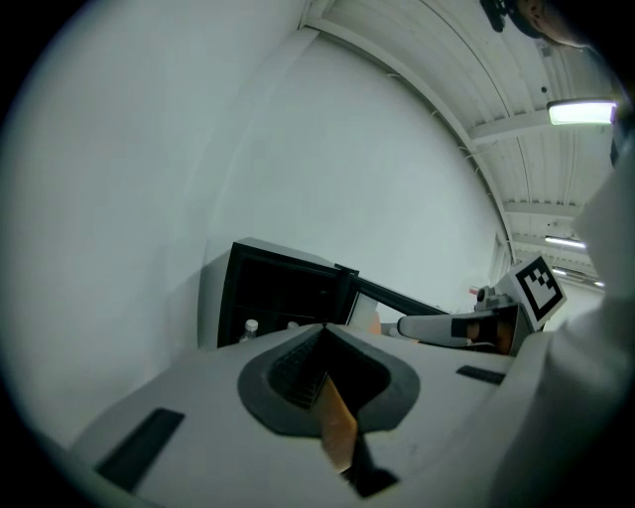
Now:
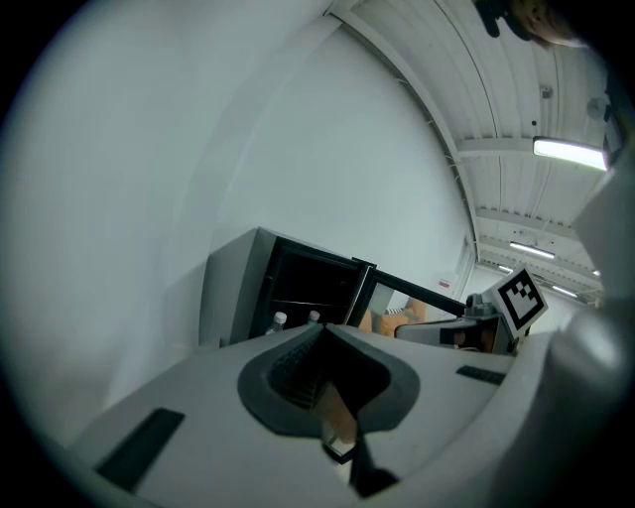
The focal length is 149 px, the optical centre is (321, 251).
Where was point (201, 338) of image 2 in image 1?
[199, 343]
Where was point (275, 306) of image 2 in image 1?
[243, 314]
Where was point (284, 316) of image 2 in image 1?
[255, 323]
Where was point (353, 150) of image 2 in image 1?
[344, 152]
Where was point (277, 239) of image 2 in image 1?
[234, 246]
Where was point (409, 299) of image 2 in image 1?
[396, 312]
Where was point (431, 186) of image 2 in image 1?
[446, 181]
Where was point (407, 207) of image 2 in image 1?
[418, 207]
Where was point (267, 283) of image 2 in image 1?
[228, 288]
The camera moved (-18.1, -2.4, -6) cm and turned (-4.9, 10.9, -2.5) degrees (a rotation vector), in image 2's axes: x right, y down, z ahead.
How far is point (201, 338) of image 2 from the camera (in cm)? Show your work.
In image 1: (199, 343)
Lens distortion: too large to triangulate
Estimated depth: about 60.5 cm
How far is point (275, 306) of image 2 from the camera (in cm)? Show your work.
In image 1: (243, 314)
Lens distortion: too large to triangulate
Estimated depth: about 43.0 cm
